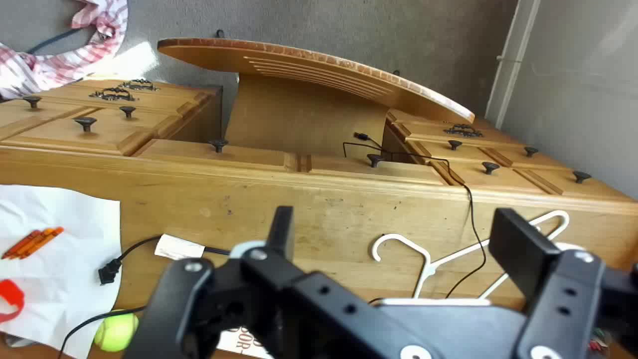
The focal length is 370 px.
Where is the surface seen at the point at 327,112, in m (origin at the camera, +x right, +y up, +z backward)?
(0.011, 0.154, -0.827)

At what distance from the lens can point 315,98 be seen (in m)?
0.815

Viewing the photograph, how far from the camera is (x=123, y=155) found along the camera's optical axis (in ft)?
1.812

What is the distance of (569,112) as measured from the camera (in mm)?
859

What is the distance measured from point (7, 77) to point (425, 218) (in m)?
1.114

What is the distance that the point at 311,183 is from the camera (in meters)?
0.558

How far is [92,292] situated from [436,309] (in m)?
0.656

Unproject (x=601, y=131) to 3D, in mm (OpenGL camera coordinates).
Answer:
(584, 104, -765)

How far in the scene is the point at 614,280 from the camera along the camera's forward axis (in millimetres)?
112

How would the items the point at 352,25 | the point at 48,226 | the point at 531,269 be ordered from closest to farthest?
the point at 531,269, the point at 48,226, the point at 352,25

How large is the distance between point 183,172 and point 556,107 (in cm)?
88.0

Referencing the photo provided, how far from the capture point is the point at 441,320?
90 millimetres

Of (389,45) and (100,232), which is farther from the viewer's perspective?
(389,45)

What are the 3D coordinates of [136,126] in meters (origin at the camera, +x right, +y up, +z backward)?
(-0.341, 0.100, -0.672)

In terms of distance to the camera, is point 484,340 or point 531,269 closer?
point 484,340

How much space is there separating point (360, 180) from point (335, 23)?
0.741 meters

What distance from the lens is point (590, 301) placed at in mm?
88

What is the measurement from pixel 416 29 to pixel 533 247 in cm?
114.5

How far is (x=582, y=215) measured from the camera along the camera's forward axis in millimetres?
603

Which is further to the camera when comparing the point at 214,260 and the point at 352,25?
the point at 352,25

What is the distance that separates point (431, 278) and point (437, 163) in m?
0.211

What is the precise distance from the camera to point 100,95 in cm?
87.0

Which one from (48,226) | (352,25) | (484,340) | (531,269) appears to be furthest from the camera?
(352,25)
